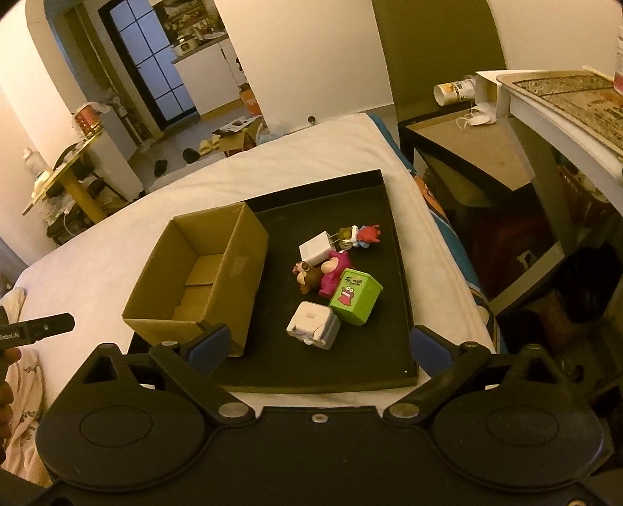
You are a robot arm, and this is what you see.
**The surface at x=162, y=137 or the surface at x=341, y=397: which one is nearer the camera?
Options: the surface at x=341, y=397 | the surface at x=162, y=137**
the surface at x=341, y=397

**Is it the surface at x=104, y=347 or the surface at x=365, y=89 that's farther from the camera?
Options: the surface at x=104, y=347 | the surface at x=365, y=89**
the surface at x=365, y=89

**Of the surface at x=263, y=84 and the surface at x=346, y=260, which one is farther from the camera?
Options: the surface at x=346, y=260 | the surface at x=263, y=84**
the surface at x=263, y=84

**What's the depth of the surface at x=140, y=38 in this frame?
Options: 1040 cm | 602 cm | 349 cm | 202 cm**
202 cm

